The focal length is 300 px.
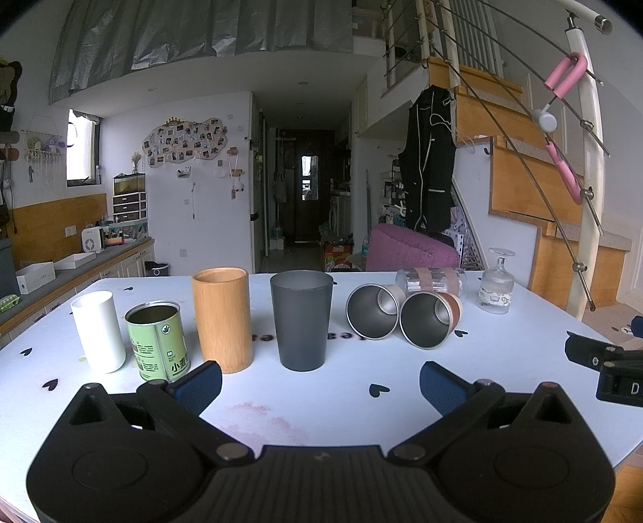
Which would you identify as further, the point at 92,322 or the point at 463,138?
the point at 463,138

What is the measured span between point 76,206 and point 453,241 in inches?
116.86

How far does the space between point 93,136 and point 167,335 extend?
10.966ft

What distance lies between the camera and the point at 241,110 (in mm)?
2424

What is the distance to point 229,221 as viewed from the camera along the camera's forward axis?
2.792 m

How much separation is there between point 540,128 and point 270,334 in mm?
714

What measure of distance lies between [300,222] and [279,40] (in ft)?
10.501

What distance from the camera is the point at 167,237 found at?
2.755 m

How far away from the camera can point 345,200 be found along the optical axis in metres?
3.597

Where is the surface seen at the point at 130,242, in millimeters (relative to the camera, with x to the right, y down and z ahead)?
(-1784, -478, 2374)

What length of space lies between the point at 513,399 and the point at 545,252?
0.741 metres

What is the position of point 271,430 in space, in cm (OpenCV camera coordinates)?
(-4.7, 13.1, 26.4)

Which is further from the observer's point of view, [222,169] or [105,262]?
[222,169]

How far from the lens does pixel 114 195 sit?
2.375 metres

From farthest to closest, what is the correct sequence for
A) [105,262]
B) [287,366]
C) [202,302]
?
[105,262]
[287,366]
[202,302]

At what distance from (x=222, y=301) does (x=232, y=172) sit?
2693 mm

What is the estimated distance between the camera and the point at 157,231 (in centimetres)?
271.2

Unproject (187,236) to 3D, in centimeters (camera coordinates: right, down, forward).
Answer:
(-135.1, -57.6, 278.2)

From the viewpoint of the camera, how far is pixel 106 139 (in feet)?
7.452

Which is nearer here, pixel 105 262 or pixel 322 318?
pixel 322 318

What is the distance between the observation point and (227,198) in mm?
2709

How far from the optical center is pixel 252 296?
1.951 ft

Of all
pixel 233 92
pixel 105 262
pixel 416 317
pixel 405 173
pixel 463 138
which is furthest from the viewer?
pixel 233 92
